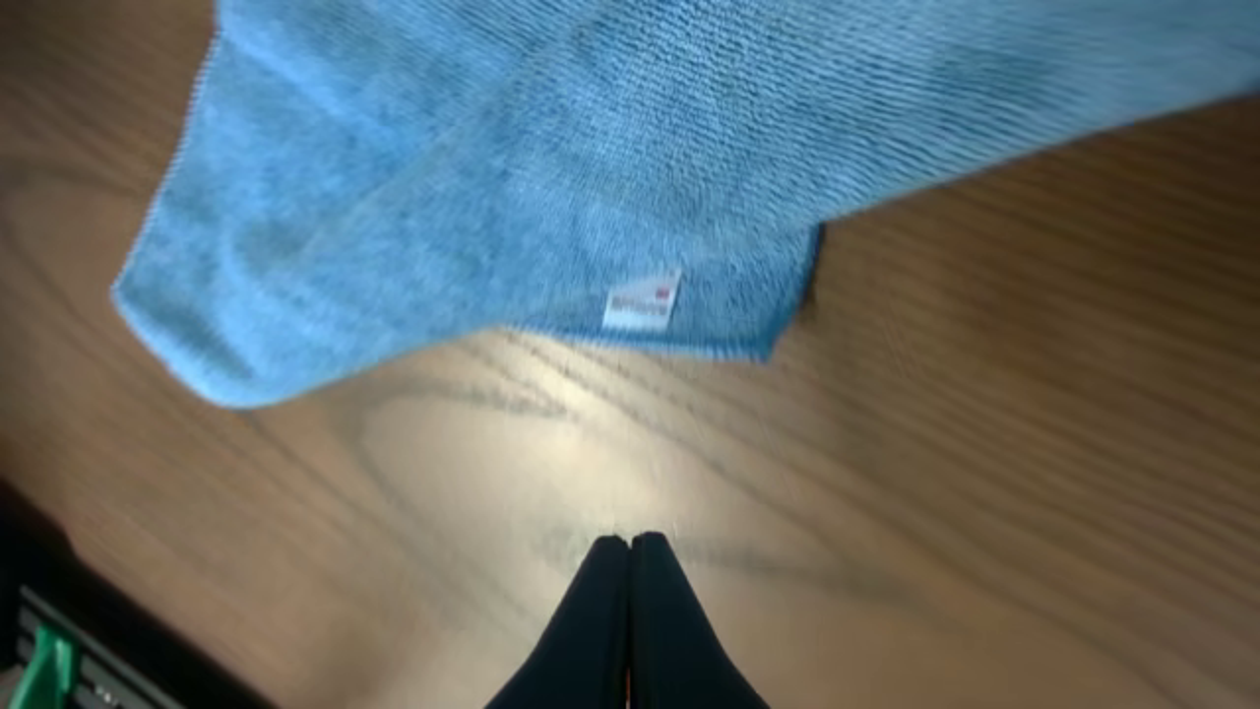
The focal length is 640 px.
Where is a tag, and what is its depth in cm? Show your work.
Position in the image: (640, 302)
Edges: (607, 300), (674, 300)
Span in the image = 674 − 607 = 67 px
Actual span ≈ 2.0 cm
Distance from the camera = focal length × actual span / span in the image = 640 × 2.0 / 67 = 19.1 cm
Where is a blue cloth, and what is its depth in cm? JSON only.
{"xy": [461, 160], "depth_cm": 16.6}
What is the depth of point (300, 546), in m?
0.262
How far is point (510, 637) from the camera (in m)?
0.233
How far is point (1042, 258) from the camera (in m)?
0.152
